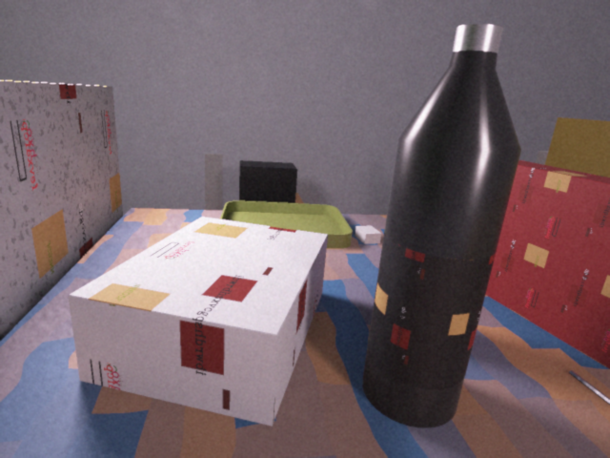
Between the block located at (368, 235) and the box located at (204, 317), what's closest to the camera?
the box
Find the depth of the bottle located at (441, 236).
10.8 in
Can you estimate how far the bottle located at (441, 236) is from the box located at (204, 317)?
7.5 in
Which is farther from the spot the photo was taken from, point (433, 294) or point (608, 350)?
point (608, 350)
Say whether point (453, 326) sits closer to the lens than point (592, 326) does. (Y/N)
Y
